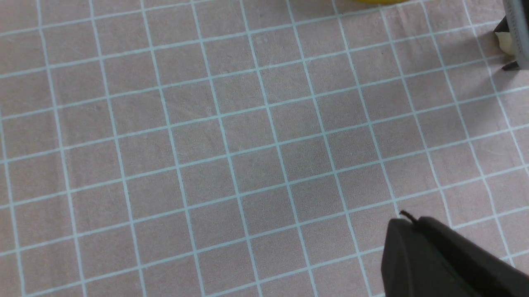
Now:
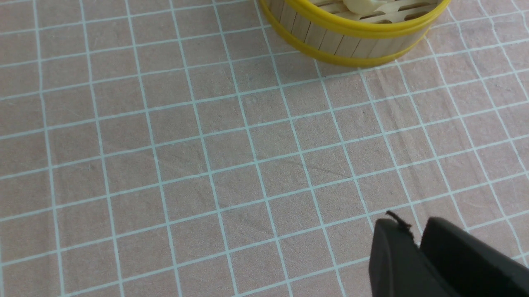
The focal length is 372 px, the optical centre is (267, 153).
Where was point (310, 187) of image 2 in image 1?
[322, 132]
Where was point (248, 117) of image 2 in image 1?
[258, 58]
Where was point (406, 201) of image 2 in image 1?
[421, 147]
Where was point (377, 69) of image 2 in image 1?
[398, 6]
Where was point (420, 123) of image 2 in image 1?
[441, 66]
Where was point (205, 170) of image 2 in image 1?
[214, 113]
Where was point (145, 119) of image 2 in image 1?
[150, 58]
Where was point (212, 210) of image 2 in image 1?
[222, 154]
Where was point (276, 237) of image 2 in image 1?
[287, 182]
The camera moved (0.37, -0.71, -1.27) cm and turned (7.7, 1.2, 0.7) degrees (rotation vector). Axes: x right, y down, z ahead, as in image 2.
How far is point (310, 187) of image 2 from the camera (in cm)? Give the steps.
Same point in image 1: (322, 132)
Lens distortion: small
Without the rotation = (322, 132) rotated by (-7.7, -1.2, -0.7) degrees = (314, 181)
Shift in y = 181 - 187 = -6 px, too small to triangulate
Depth ≈ 38.9 cm
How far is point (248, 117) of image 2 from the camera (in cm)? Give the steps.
Same point in image 1: (258, 58)
Lens distortion: small
Without the rotation = (258, 58) rotated by (-7.7, -1.2, -0.7) degrees = (250, 110)
Shift in y = 110 - 117 = -7 px, too small to triangulate
Depth ≈ 40.6 cm
